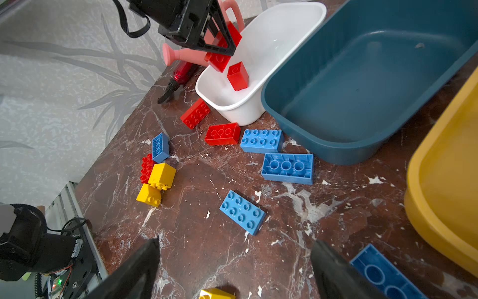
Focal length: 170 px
Input: In this frame rotated by 180 degrees, is the yellow brick at (163, 172) to the left or right of the blue brick at (241, 211)?
Output: Right
Input: Which way in the image would the yellow brick at (163, 172) need to slide to cover the blue brick at (241, 211), left or right?
Output: Right
